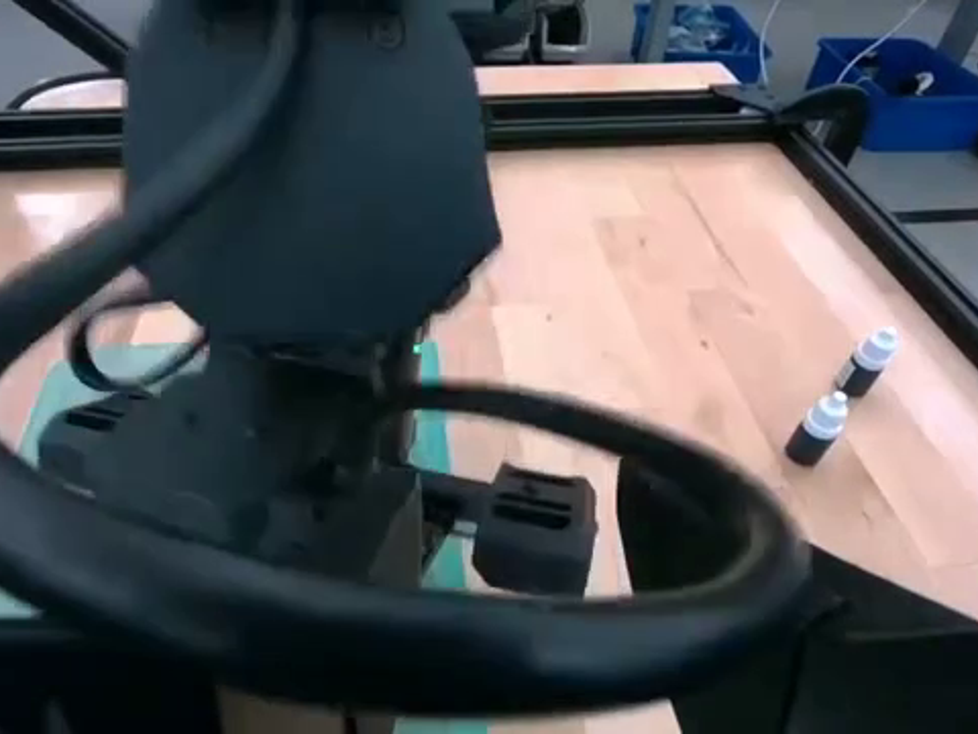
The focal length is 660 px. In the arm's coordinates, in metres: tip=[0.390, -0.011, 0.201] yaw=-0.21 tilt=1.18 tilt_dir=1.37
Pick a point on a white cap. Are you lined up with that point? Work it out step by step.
White cap: pixel (828, 416)
Spot straight below the gripper: below the picture
Error right in the picture ≈ 0.181 m
Error up in the picture ≈ 0.164 m
Picture right, in the arm's axes = (cos(yaw), sin(yaw)) = (cos(-0.21), sin(-0.21)) = (0.978, -0.208)
Picture up, in the arm's axes = (-sin(yaw), cos(yaw)) = (0.208, 0.978)
Move = error right · picture right + error up · picture up = 0.181 · (0.978, -0.208) + 0.164 · (0.208, 0.978) = (0.211, 0.123) m
Target = tip + move = (0.390, -0.011) + (0.211, 0.123) = (0.601, 0.112) m
Distance to move = √(0.211² + 0.123²) = 0.244 m
Lined up (within 0.02 m)? 0.244 ≥ 0.02, so no
